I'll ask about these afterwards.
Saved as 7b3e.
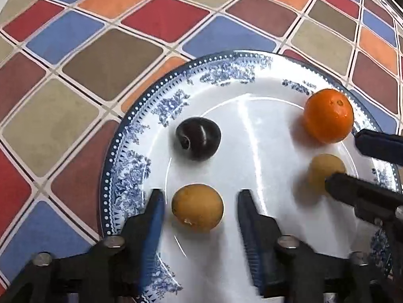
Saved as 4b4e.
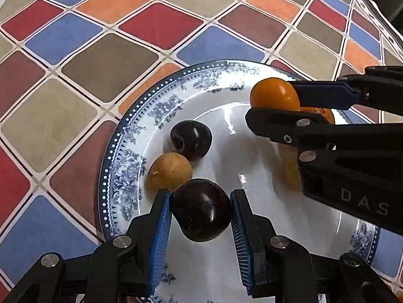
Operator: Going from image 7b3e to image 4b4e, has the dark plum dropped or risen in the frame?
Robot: Dropped
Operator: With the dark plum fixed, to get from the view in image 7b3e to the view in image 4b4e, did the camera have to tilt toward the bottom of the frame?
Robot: No
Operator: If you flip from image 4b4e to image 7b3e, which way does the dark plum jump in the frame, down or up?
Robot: Up
